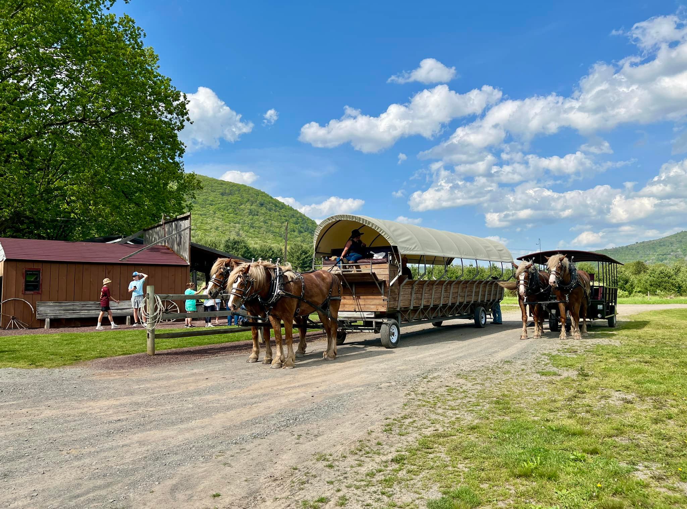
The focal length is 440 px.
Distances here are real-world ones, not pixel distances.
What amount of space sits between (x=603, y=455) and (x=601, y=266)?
578 inches

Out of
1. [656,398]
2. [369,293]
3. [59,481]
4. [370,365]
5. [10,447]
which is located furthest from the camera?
[369,293]

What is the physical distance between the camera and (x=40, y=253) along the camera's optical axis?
19125 millimetres

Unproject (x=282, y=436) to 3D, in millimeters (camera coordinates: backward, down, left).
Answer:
(-5117, 2125, 707)

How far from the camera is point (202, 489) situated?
12.4ft

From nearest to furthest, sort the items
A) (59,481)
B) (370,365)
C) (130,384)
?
(59,481), (130,384), (370,365)

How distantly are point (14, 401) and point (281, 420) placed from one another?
4.31 meters

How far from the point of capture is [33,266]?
1867 centimetres

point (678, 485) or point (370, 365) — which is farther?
point (370, 365)

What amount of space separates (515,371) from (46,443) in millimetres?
7682

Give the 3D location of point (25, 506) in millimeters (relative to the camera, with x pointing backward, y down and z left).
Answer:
(-3443, 1981, 2495)

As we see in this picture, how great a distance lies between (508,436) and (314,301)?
6.13 m

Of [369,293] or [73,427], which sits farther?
[369,293]

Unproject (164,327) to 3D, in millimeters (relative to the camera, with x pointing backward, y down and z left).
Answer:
(-17625, 2948, 7212)

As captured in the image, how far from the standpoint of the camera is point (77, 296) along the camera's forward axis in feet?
64.6

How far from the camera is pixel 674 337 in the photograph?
13094mm

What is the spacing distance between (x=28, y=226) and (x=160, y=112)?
1035cm

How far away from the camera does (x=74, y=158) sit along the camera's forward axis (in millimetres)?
23141

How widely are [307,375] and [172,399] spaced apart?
2641mm

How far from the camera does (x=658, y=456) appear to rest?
4.18 metres

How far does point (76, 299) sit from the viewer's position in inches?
774

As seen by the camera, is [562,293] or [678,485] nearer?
[678,485]

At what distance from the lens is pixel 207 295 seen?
9.07 metres
